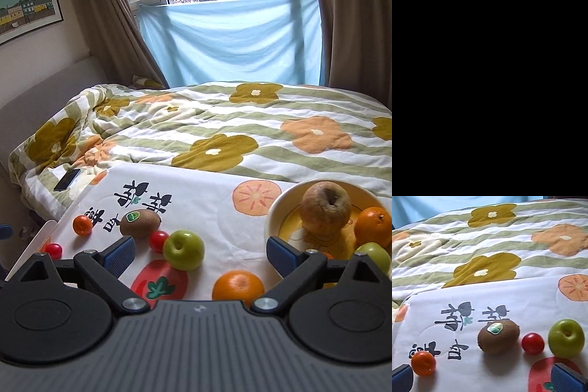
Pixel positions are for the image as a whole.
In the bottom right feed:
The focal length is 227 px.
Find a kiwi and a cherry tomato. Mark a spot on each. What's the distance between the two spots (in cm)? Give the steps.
Kiwi: pixel (499, 337), depth ≈ 30.5 cm
Cherry tomato: pixel (533, 343), depth ≈ 30.1 cm
Difference in the image plane ≈ 4.8 cm
Depth difference = 30.5 - 30.1 = 0.4 cm
Total distance = √(difference in the image plane² + depth difference²) = √(4.8² + 0.4²) = 4.8 cm
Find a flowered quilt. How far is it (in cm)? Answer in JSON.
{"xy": [501, 247], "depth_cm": 87.1}
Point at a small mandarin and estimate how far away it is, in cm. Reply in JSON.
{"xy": [424, 363], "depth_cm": 30.1}
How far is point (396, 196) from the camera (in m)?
1.41
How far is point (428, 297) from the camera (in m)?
0.45
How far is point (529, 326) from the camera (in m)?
0.35
